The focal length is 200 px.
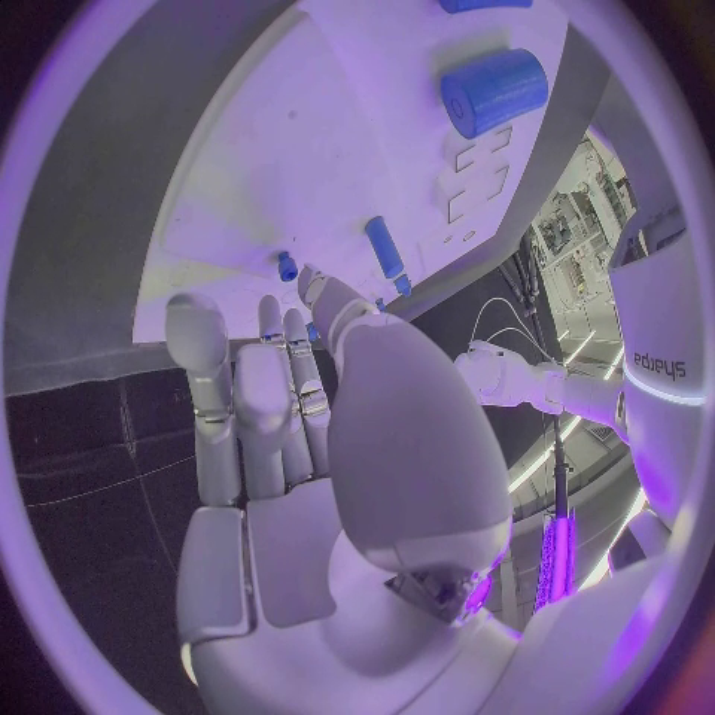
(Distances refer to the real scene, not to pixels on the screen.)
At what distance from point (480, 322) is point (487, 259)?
274 mm

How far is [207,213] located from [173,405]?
73.8 cm

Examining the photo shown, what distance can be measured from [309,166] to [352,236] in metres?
0.08

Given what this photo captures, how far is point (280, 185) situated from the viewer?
94 mm

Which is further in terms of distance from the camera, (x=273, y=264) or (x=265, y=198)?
(x=273, y=264)

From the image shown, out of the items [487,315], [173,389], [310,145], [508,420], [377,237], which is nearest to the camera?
[310,145]

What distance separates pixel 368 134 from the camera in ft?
0.28

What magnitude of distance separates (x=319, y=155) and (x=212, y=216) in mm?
66

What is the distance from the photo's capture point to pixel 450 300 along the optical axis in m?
0.71

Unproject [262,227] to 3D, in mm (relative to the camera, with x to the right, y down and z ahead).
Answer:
(-58, -69, 114)

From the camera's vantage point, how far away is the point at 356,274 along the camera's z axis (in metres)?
0.24

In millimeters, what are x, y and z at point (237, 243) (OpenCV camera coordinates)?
(-76, -61, 114)

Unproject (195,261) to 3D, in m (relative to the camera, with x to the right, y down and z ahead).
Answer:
(-0.105, -0.052, 0.106)

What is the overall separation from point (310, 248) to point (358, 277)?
0.10 meters

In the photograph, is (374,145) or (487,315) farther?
(487,315)

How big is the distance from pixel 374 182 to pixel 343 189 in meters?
0.02

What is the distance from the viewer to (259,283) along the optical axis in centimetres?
16.5

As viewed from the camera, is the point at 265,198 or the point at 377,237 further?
the point at 377,237

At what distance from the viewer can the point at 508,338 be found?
640 millimetres

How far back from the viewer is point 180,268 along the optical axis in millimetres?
102

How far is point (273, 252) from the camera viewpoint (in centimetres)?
14.0

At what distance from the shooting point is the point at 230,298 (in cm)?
16.0

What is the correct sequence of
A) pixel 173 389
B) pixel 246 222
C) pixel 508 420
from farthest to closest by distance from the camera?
pixel 508 420 → pixel 173 389 → pixel 246 222
